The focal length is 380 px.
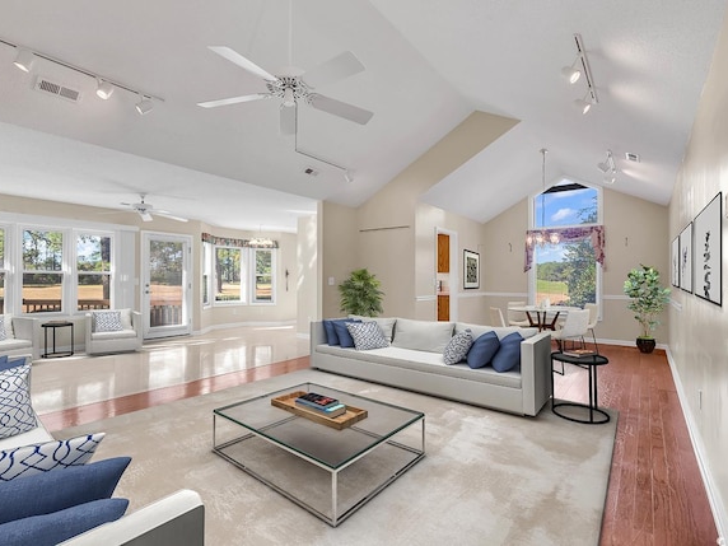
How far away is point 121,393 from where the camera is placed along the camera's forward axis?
409 centimetres

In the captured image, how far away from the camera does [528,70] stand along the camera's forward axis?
135 inches

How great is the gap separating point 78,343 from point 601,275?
9.74 metres

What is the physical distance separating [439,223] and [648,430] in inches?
182

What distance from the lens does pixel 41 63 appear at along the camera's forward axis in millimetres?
2982

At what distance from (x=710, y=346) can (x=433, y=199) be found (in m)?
4.69

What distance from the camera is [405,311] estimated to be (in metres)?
6.63

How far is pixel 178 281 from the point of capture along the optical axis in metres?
8.23

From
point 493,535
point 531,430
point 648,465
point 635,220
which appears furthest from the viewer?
point 635,220

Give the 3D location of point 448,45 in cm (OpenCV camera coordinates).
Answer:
(75, -205, 346)

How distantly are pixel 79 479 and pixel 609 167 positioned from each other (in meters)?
5.95

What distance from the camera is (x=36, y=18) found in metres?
2.70

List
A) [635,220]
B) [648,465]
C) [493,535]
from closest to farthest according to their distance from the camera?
[493,535], [648,465], [635,220]

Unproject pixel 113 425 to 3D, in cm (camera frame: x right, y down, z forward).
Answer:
(-217, 132, 319)

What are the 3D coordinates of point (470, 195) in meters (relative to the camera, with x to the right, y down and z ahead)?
(1.97, -1.45, 7.20)

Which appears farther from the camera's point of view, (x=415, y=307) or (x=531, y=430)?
(x=415, y=307)

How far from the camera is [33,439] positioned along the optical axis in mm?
1919

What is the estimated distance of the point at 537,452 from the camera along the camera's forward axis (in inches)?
112

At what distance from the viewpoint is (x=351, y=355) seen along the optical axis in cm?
473

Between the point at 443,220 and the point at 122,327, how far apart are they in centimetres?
617

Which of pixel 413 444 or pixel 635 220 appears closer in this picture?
pixel 413 444

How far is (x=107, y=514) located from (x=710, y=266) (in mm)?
3221

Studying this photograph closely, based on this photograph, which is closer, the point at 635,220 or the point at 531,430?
the point at 531,430
